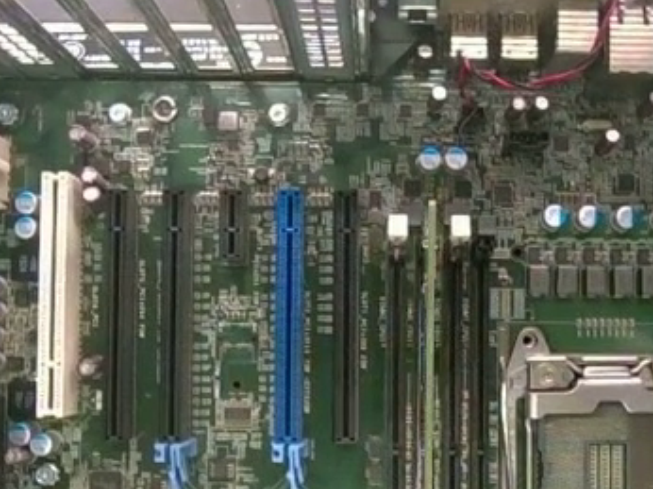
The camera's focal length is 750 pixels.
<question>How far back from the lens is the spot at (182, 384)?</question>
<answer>10.8 inches</answer>
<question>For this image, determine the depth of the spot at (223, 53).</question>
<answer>10.5 inches</answer>
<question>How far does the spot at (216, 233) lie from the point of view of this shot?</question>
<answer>11.1 inches</answer>
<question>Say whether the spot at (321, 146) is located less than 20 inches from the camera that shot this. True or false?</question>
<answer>true</answer>
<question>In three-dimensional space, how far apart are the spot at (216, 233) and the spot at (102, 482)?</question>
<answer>4.0 inches</answer>
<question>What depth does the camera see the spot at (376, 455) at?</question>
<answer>10.5 inches</answer>
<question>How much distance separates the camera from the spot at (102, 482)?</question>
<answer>10.7 inches</answer>
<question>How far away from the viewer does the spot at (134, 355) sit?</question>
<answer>10.9 inches</answer>
